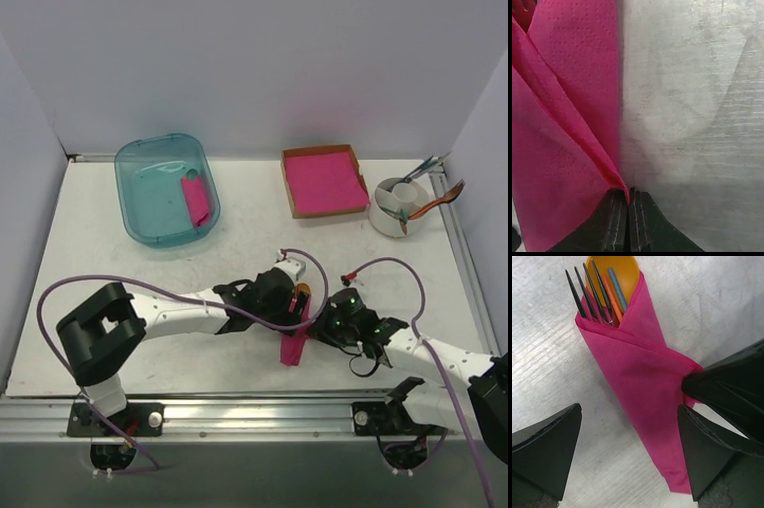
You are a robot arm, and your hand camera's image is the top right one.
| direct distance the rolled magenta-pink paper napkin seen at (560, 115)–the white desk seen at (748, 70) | 0.072 metres |
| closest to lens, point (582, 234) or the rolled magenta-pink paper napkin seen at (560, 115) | Point (582, 234) |
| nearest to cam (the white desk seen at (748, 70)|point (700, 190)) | The white desk seen at (748, 70) |
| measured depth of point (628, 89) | 0.139 metres |
